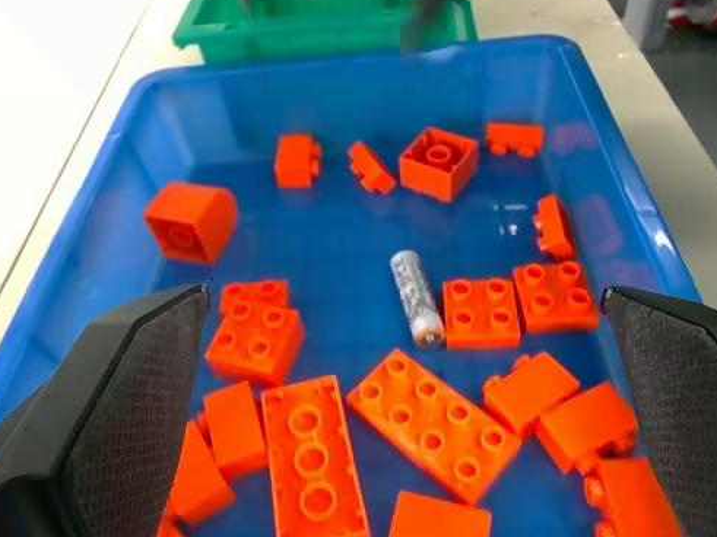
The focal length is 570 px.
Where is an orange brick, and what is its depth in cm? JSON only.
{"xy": [319, 505], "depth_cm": 19.0}
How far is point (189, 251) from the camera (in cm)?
27.9
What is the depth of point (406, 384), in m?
0.215
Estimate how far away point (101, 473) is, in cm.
6.3
